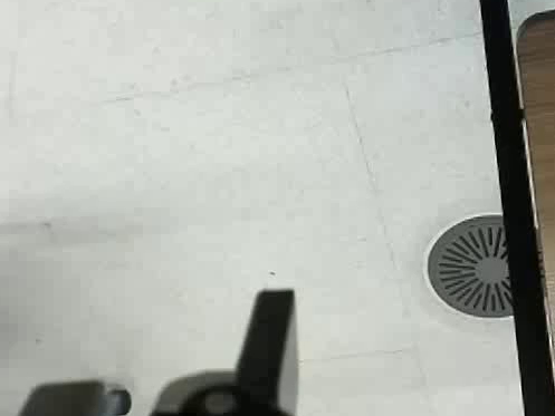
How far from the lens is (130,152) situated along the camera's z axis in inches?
58.67

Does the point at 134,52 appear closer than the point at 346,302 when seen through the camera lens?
Yes

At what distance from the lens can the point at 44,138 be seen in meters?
1.509

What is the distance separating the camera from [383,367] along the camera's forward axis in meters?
1.671

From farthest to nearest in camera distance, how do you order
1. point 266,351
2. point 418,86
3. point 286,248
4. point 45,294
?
point 45,294 → point 286,248 → point 418,86 → point 266,351

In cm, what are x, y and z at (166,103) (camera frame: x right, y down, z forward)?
(-18.1, -17.6, 141.8)

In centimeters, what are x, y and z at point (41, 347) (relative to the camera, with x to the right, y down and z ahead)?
(-49.6, 30.0, 183.1)

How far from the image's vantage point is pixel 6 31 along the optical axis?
55.30 inches

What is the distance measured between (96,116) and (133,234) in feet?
0.822

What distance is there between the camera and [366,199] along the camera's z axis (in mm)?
1442

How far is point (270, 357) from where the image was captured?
4.94 inches

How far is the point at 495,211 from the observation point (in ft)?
4.586

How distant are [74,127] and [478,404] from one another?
0.967 meters

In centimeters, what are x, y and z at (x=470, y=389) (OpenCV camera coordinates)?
(40.2, 38.0, 166.2)

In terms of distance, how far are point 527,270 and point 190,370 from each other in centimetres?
116.9

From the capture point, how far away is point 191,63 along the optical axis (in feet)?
4.474

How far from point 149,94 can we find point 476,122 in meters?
0.546

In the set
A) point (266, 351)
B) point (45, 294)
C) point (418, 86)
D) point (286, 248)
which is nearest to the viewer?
point (266, 351)

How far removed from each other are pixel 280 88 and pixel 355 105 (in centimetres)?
12.5

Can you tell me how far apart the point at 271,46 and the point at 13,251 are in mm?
710

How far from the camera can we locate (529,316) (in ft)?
2.373

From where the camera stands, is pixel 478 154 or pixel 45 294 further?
pixel 45 294
